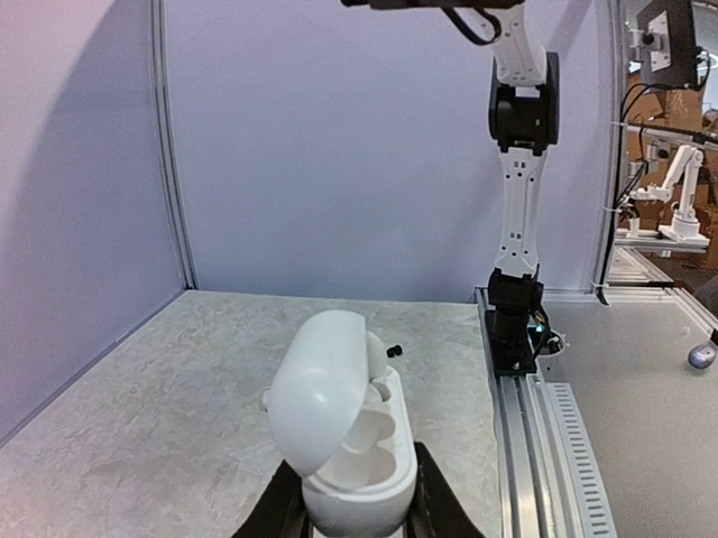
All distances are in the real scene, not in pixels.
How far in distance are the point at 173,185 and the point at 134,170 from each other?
137 millimetres

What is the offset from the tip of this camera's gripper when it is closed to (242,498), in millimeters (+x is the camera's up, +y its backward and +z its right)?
(-213, -271, -129)

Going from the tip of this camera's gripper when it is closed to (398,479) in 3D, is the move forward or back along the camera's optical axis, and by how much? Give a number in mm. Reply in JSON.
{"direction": "back", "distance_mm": 26}

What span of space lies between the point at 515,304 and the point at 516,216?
0.465ft

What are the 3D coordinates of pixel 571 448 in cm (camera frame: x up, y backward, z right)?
(-23.2, -38.7, 27.0)

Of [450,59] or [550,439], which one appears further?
[450,59]

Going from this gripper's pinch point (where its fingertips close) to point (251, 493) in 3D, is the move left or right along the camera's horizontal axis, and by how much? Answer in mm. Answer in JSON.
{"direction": "left", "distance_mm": 120}

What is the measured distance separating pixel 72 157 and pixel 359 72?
1.967 feet

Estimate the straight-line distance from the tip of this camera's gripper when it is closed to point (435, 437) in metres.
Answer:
0.40

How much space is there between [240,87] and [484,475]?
856 mm

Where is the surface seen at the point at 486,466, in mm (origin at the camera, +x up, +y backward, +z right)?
(-239, -388, 153)

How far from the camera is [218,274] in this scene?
96.0 cm

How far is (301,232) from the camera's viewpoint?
0.87 meters

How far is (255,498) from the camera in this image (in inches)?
14.38

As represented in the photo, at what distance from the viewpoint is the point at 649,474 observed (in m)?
0.32

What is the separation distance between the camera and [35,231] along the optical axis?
50.3cm

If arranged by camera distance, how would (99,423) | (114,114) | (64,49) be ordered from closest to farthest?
(99,423) < (64,49) < (114,114)

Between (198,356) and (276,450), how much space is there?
0.920 feet

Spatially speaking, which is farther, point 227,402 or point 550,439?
point 227,402

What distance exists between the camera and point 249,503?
358 millimetres

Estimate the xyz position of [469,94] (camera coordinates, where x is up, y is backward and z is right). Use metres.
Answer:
(0.336, -0.686, 0.225)

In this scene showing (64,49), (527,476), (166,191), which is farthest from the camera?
(166,191)

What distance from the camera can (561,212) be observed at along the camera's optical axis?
72.8cm

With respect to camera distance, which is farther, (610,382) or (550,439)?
(610,382)

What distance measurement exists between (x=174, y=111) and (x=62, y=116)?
1.058 feet

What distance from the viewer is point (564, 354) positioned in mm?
574

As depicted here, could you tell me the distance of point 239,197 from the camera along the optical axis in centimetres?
86.8
